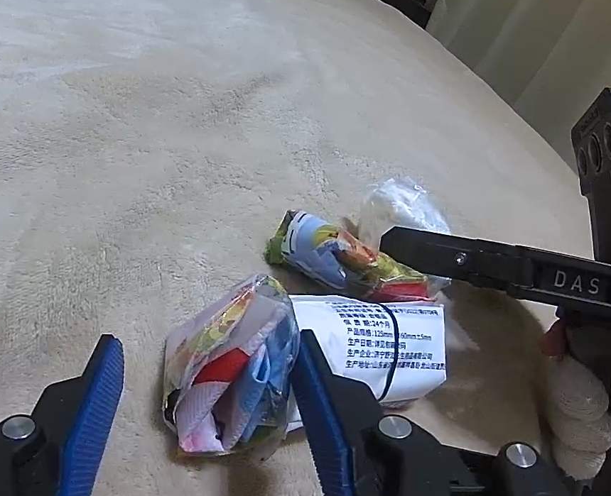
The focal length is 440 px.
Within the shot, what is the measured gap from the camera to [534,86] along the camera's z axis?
1508 mm

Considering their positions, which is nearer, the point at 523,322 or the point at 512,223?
the point at 523,322

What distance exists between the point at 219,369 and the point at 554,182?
2.278ft

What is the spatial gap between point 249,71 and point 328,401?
0.263m

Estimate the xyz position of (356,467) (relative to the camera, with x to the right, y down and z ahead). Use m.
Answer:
(0.011, 0.039, 0.073)

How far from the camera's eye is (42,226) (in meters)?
0.129

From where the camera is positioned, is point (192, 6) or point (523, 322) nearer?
point (523, 322)

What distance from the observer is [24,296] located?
4.37 inches

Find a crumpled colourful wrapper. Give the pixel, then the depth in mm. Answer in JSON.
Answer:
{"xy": [229, 367], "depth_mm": 106}

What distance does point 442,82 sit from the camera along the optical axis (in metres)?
0.671

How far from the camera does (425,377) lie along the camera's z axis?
155 mm

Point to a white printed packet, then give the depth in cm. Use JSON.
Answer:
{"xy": [392, 346], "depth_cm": 14.5}

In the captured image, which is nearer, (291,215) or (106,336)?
(106,336)

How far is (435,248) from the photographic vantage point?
0.631 ft

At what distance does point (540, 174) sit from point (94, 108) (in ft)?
2.058

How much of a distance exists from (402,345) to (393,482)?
0.080 m

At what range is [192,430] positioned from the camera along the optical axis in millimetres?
106

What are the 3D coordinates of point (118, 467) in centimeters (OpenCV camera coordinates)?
(-4.7, 5.9, 9.8)

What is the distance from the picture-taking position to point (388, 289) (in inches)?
6.54
